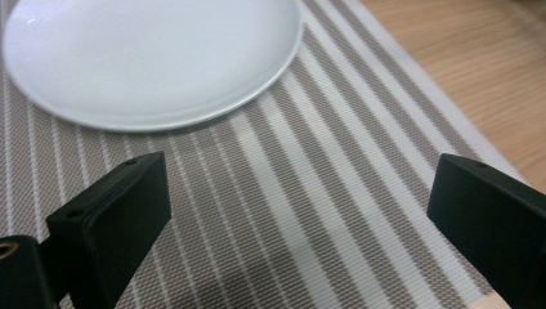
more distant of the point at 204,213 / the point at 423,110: The point at 423,110.
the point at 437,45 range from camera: 0.22 meters.
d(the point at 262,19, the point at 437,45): 0.14 meters.
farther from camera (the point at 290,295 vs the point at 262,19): The point at 262,19.
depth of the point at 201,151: 0.17 meters.
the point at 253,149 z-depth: 0.17 meters.
